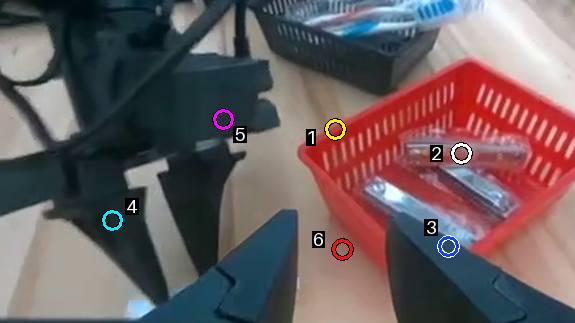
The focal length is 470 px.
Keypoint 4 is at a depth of 23 cm.
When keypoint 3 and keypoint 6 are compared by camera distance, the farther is keypoint 6.
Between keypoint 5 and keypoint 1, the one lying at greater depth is keypoint 1.
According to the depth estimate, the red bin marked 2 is 30 cm from the camera.
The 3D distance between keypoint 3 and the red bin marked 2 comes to 24 cm.
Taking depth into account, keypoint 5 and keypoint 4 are 8 cm apart.
